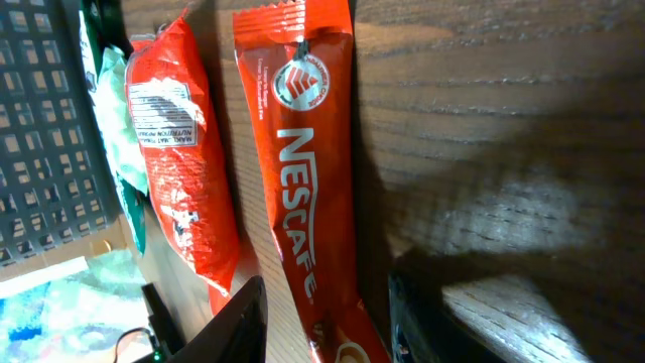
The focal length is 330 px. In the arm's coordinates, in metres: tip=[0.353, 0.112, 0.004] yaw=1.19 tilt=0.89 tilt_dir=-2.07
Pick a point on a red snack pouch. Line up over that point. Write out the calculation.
Red snack pouch: at (166, 87)
Going straight down, the gripper lands at: (318, 300)
Error right in the picture: about -0.105 m
Error up in the picture: about 0.055 m
Picture right, in the arm's axes = (cos(yaw), sin(yaw)) = (cos(1.19), sin(1.19)) = (0.372, 0.928)
Picture up, in the arm's axes = (-sin(yaw), cos(yaw)) = (-0.928, 0.372)
Move = error right * picture right + error up * picture up = -0.105 * (0.372, 0.928) + 0.055 * (-0.928, 0.372) = (-0.090, -0.077) m
New position = tip + move = (0.353, 0.112) + (-0.090, -0.077) = (0.263, 0.035) m
Length of the move = sqrt((-0.090)^2 + (-0.077)^2) = 0.118 m
Lined up before moving (within 0.02 m)? 0.118 >= 0.02, so no
